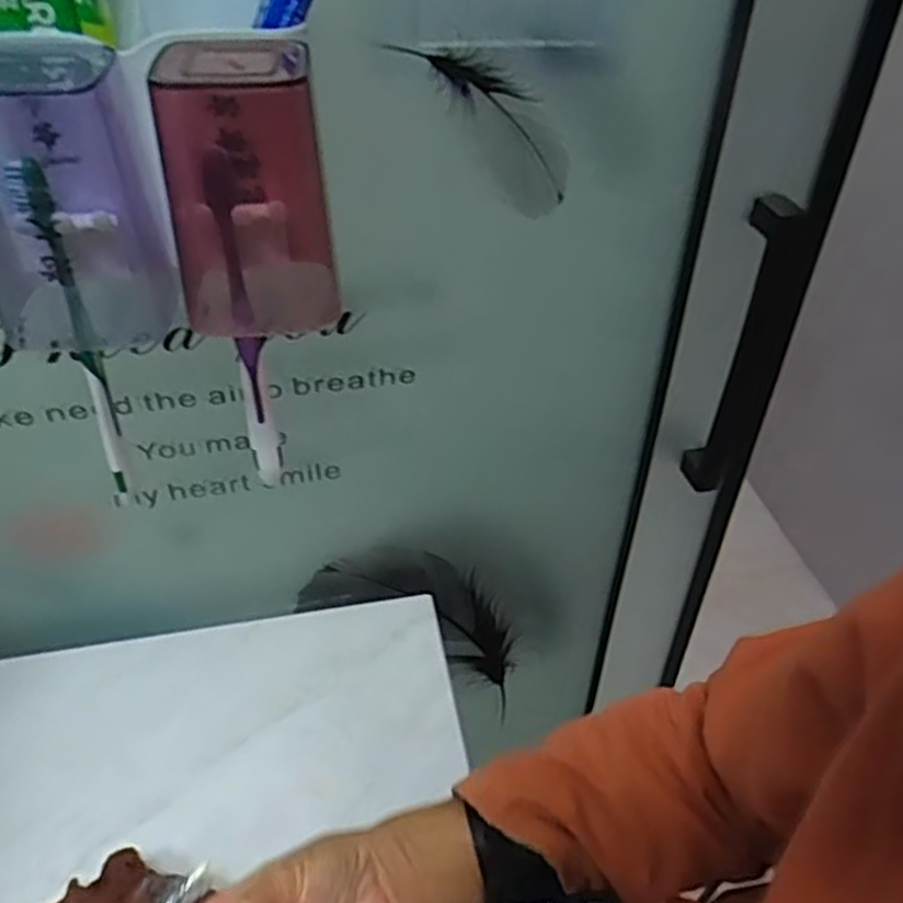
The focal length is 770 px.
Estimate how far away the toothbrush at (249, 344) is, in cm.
38.4
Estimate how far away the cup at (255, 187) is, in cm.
31.9
